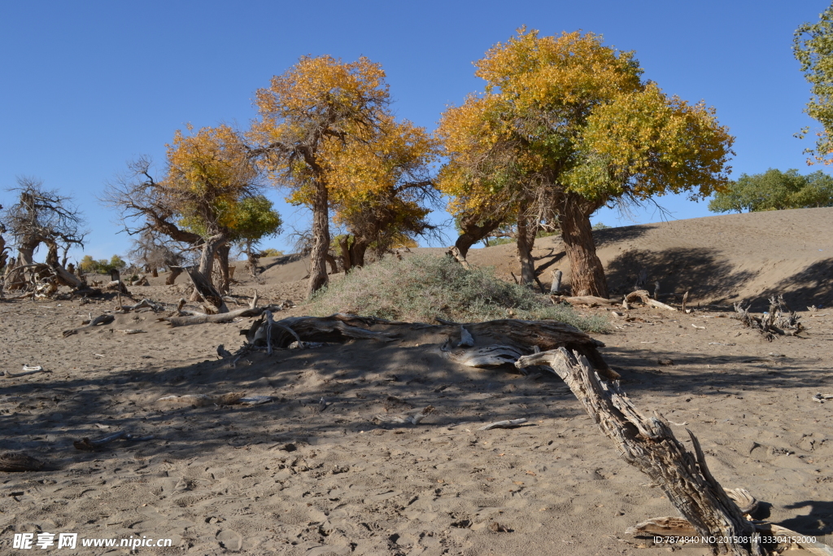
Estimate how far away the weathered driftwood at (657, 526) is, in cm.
310.5
